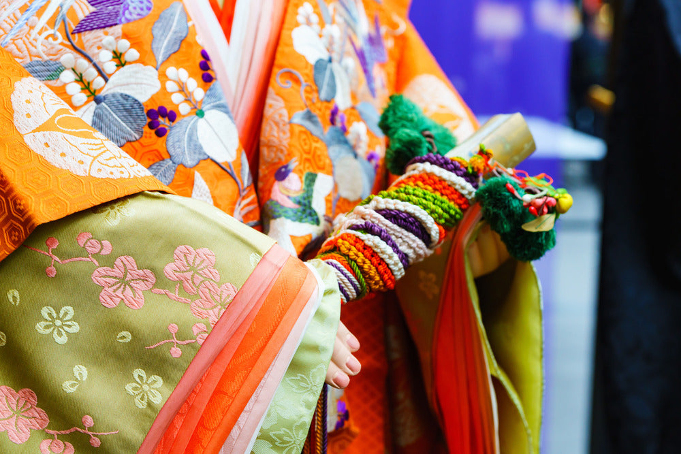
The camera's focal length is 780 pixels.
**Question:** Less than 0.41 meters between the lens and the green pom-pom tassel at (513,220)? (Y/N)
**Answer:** N

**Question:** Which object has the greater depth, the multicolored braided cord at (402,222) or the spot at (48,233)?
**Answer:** the multicolored braided cord at (402,222)

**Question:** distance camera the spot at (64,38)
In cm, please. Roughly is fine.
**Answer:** 71 centimeters

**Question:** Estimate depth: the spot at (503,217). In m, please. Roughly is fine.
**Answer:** 0.74 meters

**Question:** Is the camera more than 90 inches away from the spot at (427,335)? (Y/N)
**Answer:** N

